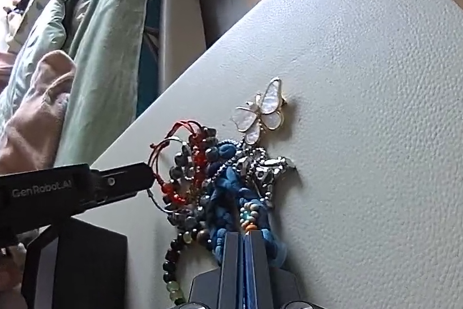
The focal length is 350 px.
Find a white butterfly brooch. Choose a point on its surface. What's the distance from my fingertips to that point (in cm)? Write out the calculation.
Where the fingertips would meet: at (242, 250), depth ≈ 12.9 cm
White butterfly brooch: at (263, 115), depth ≈ 19.7 cm
Forward = object depth - fingertip depth = 19.7 - 12.9 = 6.8 cm
Right of the fingertips ≈ 1.3 cm
Down from the fingertips ≈ -5.8 cm
Straight-line distance = sqrt(forward^2 + right^2 + down^2) = sqrt(6.8^2 + 1.3^2 + (-5.8)^2) = 9.0 cm
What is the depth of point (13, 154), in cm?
53.3
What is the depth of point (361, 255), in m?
0.130
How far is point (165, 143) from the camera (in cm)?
26.1
